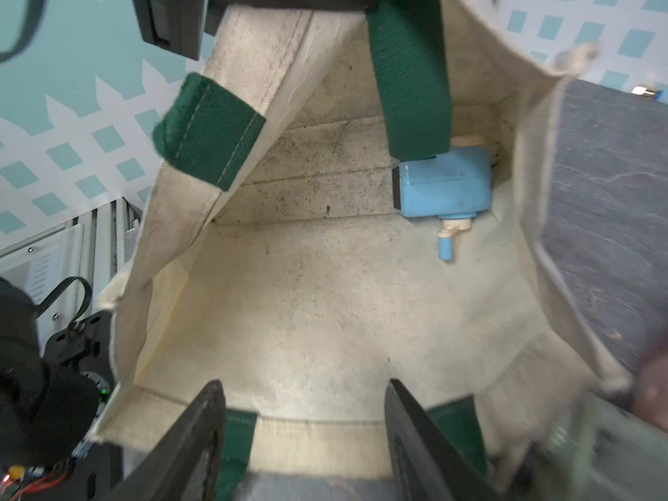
the surface at <417, 434> camera range: 7.2 centimeters
deeper of the surface at <213, 179> and the surface at <459, 236>: the surface at <459, 236>
camera range gap the surface at <17, 94> over the surface at <51, 405>: 11.9 centimeters
depth at the surface at <367, 259>: 27.0 centimeters
camera range to the surface at <603, 479>: 14.4 centimeters
d(the surface at <417, 434>, the surface at <51, 405>): 25.0 centimeters
